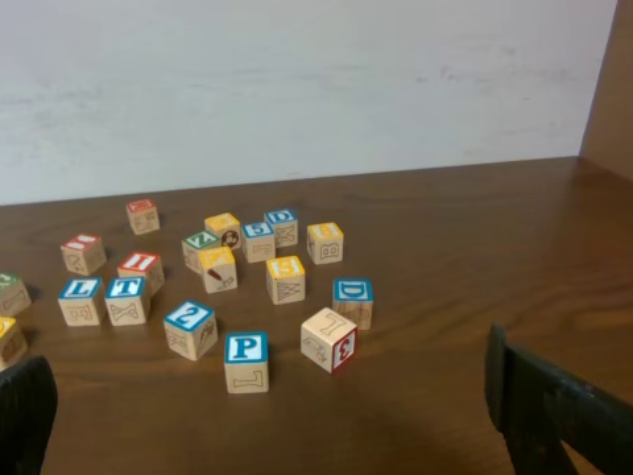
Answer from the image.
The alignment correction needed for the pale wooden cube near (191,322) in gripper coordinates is 6 centimetres to the left and 12 centimetres down.
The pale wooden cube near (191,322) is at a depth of 33 centimetres.
